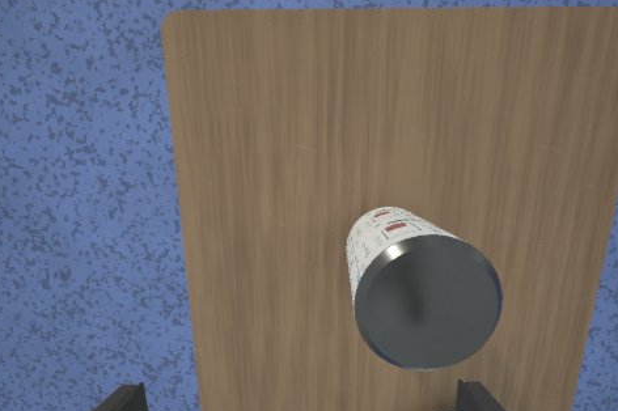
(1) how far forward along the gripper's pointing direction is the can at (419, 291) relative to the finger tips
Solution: 0.033 meters.
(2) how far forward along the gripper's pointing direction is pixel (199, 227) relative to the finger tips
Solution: 0.159 meters.
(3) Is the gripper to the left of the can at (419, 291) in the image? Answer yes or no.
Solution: Yes.
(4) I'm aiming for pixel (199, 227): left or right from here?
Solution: Left.
